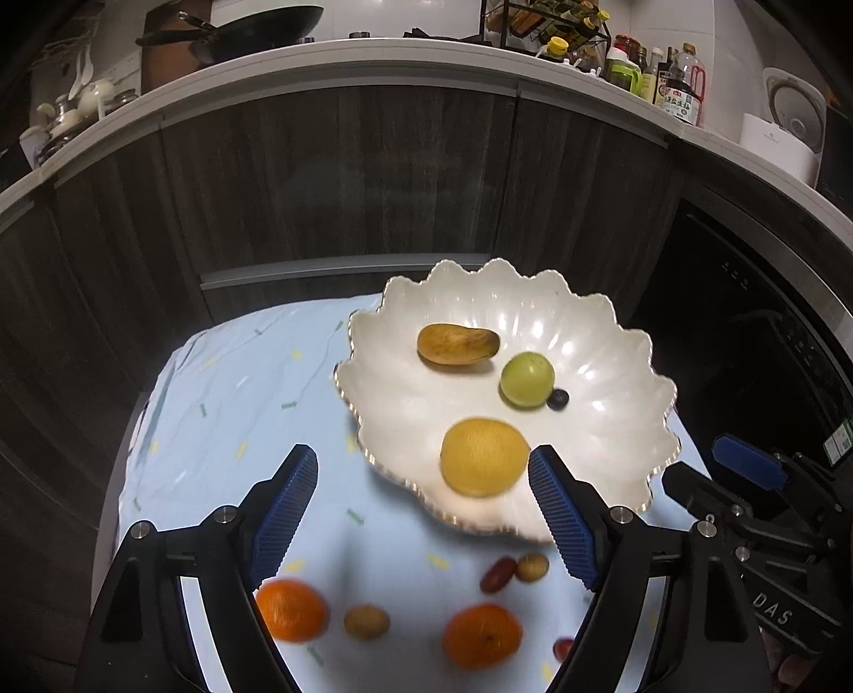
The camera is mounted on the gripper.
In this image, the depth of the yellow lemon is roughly 195 millimeters.
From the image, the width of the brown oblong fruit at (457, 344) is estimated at 36 millimeters.
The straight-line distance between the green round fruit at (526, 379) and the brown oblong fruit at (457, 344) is 66 millimeters.
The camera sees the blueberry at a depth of 277 millimeters.
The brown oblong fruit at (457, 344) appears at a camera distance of 282 millimeters.
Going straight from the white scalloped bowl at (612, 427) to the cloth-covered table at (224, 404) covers 358 millimeters.
